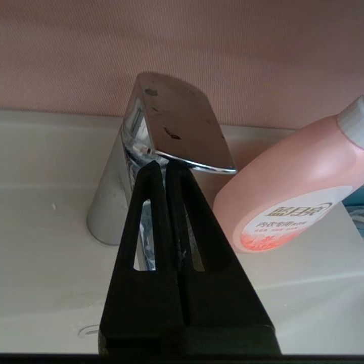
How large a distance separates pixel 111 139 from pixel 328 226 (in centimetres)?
26.7

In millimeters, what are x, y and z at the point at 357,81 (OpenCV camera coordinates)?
(158, -92, 326)

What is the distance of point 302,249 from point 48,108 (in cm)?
29.1

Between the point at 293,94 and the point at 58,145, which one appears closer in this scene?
the point at 58,145

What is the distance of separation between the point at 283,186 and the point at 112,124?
141mm

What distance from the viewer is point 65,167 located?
284 millimetres

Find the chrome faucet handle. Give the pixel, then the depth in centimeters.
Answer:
(181, 126), 15.0 centimeters

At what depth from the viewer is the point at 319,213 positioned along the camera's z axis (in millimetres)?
286

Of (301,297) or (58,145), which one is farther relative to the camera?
(301,297)

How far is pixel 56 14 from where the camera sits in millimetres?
194

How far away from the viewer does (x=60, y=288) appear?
0.257 m

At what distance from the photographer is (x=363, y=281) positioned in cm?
38.2

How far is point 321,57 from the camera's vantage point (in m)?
0.288

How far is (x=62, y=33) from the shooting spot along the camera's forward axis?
20.4 centimetres

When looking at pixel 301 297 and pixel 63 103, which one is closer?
pixel 63 103

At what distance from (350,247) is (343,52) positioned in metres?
0.211

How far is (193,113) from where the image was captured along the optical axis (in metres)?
0.164

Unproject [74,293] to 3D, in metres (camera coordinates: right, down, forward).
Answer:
(-0.090, 0.093, 0.259)
